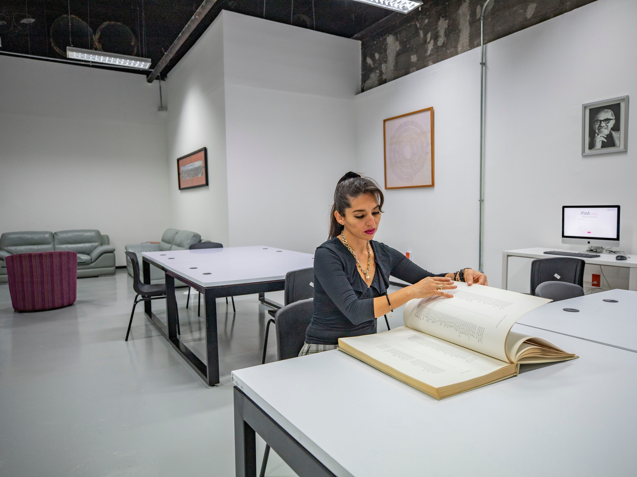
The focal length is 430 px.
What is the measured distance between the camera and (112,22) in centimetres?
578

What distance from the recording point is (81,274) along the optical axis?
22.6 feet

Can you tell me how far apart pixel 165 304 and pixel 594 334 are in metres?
4.50

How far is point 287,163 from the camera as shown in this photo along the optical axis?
589cm

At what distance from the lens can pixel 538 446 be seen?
27.6 inches

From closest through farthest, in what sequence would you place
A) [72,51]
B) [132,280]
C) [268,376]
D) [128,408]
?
[268,376], [128,408], [72,51], [132,280]

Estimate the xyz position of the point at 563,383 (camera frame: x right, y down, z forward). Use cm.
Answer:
(55, 32, 95)

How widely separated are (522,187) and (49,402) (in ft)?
13.8

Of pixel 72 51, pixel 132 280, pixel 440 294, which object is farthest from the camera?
pixel 132 280

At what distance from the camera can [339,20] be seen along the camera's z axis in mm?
5763

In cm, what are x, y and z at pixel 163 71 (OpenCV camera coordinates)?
(-284, -306, 784)

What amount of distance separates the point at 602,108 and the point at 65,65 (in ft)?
26.2

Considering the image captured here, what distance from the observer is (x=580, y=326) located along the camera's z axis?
1.40 meters

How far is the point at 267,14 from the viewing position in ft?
18.1

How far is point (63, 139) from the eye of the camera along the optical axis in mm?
7477

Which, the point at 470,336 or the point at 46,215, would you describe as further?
the point at 46,215

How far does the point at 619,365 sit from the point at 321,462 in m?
0.82

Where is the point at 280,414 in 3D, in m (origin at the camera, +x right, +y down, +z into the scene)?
(-0.07, 0.34, 0.83)

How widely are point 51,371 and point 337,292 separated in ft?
8.46

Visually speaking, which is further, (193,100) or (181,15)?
(193,100)

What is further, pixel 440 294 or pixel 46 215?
pixel 46 215

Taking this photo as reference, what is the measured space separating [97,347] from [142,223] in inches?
199

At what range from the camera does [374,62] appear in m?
6.11
